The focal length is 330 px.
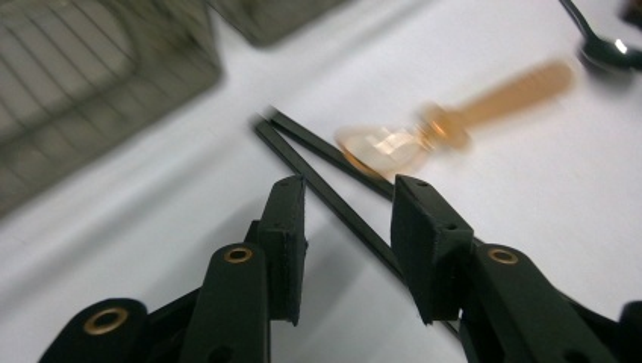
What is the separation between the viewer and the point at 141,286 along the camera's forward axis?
11.6cm

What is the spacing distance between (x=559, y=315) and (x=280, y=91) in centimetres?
13.6

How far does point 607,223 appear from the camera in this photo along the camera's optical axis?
142mm

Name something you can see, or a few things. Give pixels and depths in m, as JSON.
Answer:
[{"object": "small amber spoon", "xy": [456, 111], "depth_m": 0.153}]

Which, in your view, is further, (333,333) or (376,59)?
(376,59)

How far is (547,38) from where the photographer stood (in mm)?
189

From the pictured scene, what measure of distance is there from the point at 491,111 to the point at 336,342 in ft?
0.394

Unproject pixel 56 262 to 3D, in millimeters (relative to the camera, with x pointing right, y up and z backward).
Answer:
(-95, -29, -118)

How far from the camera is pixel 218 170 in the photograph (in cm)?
13.8

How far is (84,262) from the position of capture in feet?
0.388

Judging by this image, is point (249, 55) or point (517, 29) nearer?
point (249, 55)

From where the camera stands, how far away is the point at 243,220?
0.130 metres

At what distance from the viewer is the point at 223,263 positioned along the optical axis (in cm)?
6.6

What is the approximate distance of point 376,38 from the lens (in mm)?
177

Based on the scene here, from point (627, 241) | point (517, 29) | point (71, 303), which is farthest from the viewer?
point (517, 29)

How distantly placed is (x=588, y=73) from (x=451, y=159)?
0.105 meters

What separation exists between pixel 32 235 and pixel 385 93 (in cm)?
15.8

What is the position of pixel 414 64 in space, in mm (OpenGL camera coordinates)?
(49, 61, -171)
